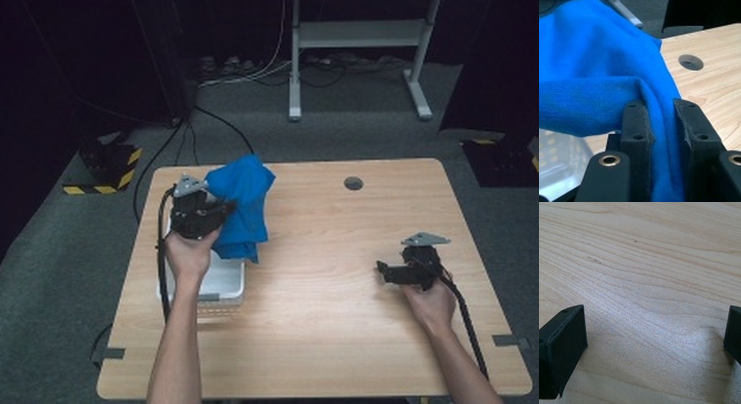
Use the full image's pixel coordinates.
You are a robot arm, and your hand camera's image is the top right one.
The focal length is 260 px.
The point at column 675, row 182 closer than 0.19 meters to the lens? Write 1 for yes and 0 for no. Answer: 1
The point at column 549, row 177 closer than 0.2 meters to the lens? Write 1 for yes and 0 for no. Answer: 0
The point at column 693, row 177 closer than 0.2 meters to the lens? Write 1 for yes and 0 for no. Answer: 1
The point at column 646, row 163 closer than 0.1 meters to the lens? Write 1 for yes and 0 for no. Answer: 1
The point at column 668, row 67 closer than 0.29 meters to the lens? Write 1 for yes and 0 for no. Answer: 0
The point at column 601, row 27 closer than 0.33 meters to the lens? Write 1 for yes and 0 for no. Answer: 1
